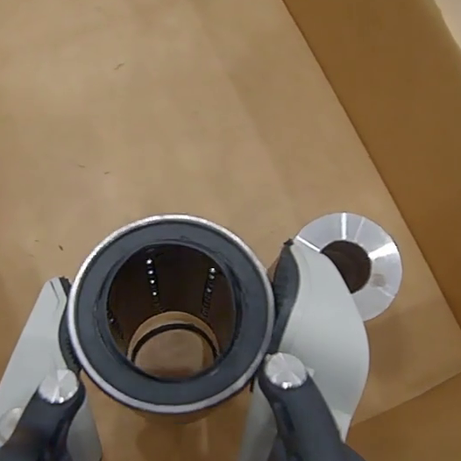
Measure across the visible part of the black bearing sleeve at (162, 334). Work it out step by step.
Physical size: about 5.2 cm
Opposite edges: (130, 407), (212, 223)
Size in pixels = sqrt((212 - 130)^2 + (407 - 223)^2) = 201 px
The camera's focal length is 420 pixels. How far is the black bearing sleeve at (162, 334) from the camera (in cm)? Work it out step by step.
Distance from the camera = focal length * physical size / size in pixels = 420 * 5.2 / 201 = 10.9 cm
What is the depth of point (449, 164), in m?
0.156
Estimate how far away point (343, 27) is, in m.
0.181
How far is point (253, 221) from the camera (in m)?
0.194
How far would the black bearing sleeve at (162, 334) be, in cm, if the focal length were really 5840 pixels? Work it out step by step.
Distance from the camera = focal length * physical size / size in pixels = 5840 * 5.2 / 201 = 151.1 cm
